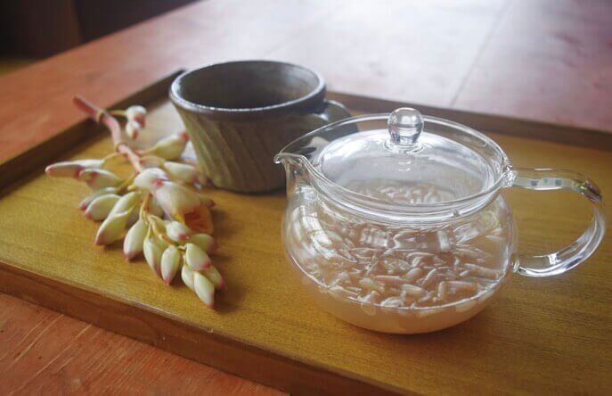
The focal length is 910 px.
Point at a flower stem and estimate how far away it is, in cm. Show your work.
Position in the image: (111, 127)
Opposite edges: (79, 95), (142, 170)
Size in the image = sqrt((142 - 79)^2 + (170 - 95)^2) = 98 px
Real size ≈ 6.4 cm
Depth = focal length * real size / size in the image = 910 * 6.4 / 98 = 59.4 cm
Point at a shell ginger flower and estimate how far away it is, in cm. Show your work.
Position in the image: (149, 202)
Opposite edges: (74, 98), (213, 305)
Size in the image = sqrt((213 - 74)^2 + (305 - 98)^2) = 249 px
Real size ≈ 13.2 cm
Depth = focal length * real size / size in the image = 910 * 13.2 / 249 = 48.2 cm
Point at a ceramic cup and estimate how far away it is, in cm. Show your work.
Position in the image: (250, 118)
Opposite edges: (188, 132), (339, 103)
Size in the image = sqrt((339 - 188)^2 + (132 - 103)^2) = 154 px
Real size ≈ 8.7 cm
Depth = focal length * real size / size in the image = 910 * 8.7 / 154 = 51.4 cm
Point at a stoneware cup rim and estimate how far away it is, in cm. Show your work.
Position in the image: (248, 111)
Opposite edges: (169, 94), (324, 92)
Size in the image = sqrt((324 - 169)^2 + (94 - 92)^2) = 155 px
Real size ≈ 8.4 cm
Depth = focal length * real size / size in the image = 910 * 8.4 / 155 = 49.3 cm
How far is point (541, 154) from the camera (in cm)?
57.9
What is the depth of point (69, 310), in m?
0.45
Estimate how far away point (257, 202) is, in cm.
51.9
